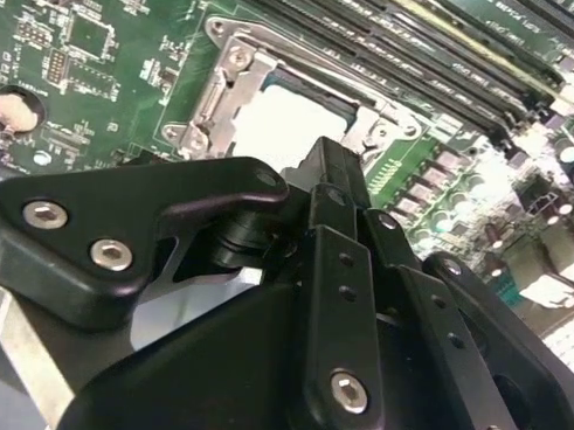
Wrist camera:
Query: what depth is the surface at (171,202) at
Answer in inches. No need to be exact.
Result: 3
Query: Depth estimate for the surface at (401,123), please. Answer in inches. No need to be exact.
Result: 8
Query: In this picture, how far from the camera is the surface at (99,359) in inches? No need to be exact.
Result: 3
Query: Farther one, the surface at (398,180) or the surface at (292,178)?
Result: surface at (398,180)
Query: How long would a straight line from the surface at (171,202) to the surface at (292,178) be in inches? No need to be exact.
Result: 2
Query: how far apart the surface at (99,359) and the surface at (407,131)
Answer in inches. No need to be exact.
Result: 7
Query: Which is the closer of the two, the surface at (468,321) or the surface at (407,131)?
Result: surface at (468,321)
